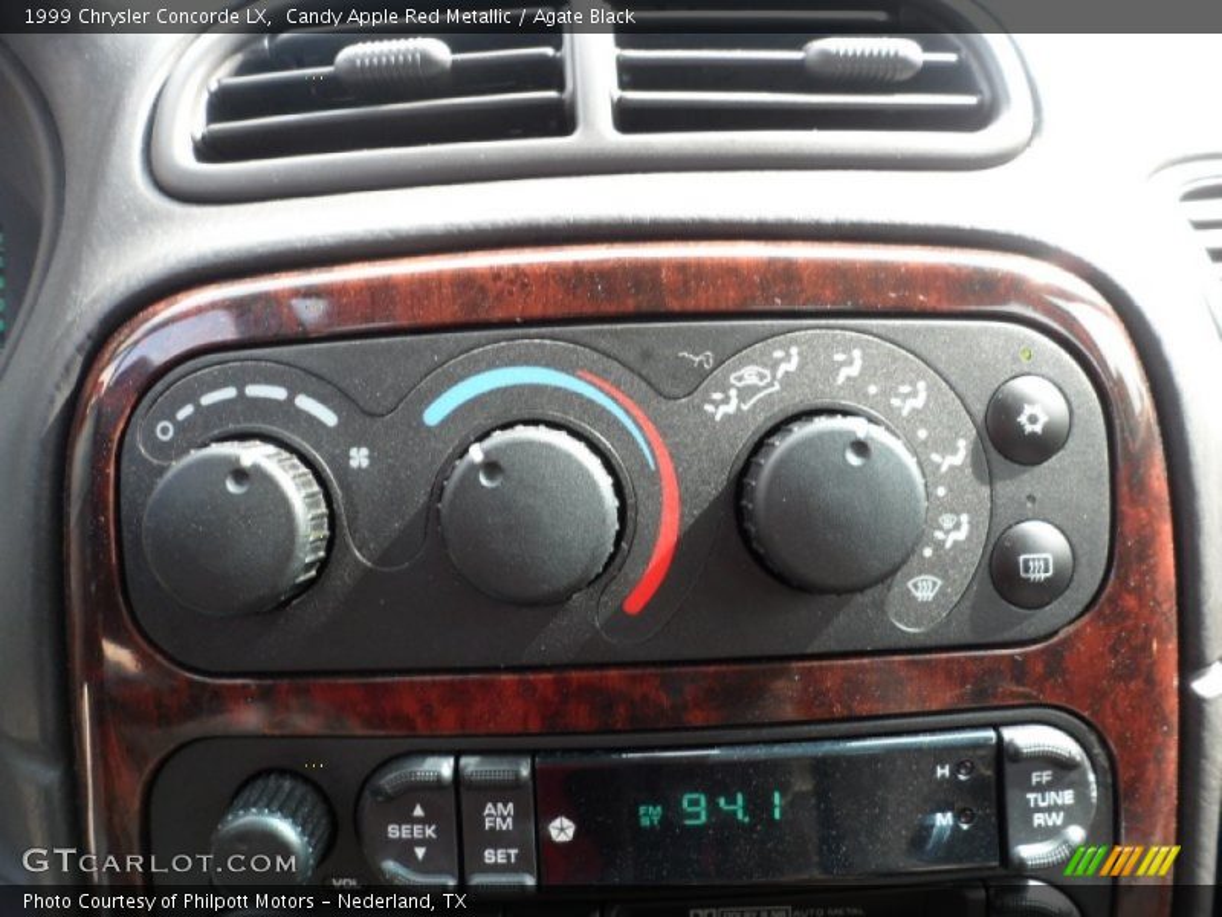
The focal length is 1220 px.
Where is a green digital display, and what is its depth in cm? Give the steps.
Pixel: (769, 812)
Edge pixels: (539, 821), (993, 798)
Apparent size = sqrt((993 - 539)^2 + (821 - 798)^2) = 455 px
Actual size ≈ 9.4 cm
Depth = focal length * actual size / apparent size = 1220 * 9.4 / 455 = 25.2 cm
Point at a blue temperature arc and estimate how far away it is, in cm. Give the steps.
Pixel: (520, 379)
Edge pixels: (443, 392), (636, 422)
Apparent size = sqrt((636 - 443)^2 + (422 - 392)^2) = 195 px
Actual size ≈ 3.9 cm
Depth = focal length * actual size / apparent size = 1220 * 3.9 / 195 = 24.4 cm
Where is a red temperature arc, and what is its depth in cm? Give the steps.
Pixel: (666, 502)
Edge pixels: (630, 398), (648, 602)
Apparent size = sqrt((648 - 630)^2 + (602 - 398)^2) = 205 px
Actual size ≈ 4.2 cm
Depth = focal length * actual size / apparent size = 1220 * 4.2 / 205 = 25.0 cm
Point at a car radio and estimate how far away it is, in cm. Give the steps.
Pixel: (640, 810)
Edge pixels: (151, 818), (1106, 795)
Apparent size = sqrt((1106 - 151)^2 + (818 - 795)^2) = 955 px
Actual size ≈ 19.7 cm
Depth = focal length * actual size / apparent size = 1220 * 19.7 / 955 = 25.2 cm
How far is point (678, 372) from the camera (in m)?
0.25
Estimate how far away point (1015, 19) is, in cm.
27.5
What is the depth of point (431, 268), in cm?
25.1
